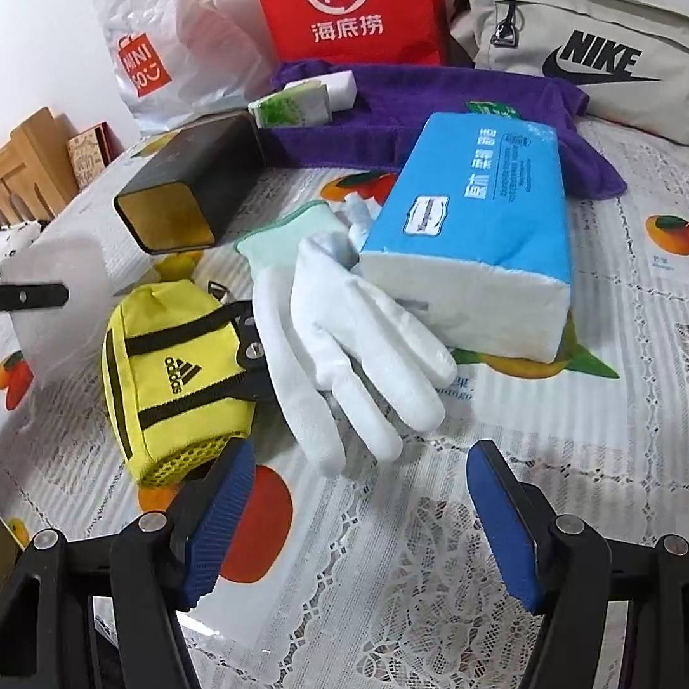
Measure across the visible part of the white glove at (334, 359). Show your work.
Actual span ≈ 6.4 cm
Endpoints: (280, 403), (401, 308)
Apparent span = sqrt((401 - 280)^2 + (403 - 308)^2) = 154 px
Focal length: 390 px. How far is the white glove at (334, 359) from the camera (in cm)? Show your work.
Depth = focal length * actual span / apparent span = 390 * 6.4 / 154 = 16.2 cm
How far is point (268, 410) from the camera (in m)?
0.18
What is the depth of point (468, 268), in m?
0.14
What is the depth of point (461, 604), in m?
0.12
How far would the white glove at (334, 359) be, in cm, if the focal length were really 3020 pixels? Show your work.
Depth = focal length * actual span / apparent span = 3020 * 6.4 / 154 = 125.5 cm
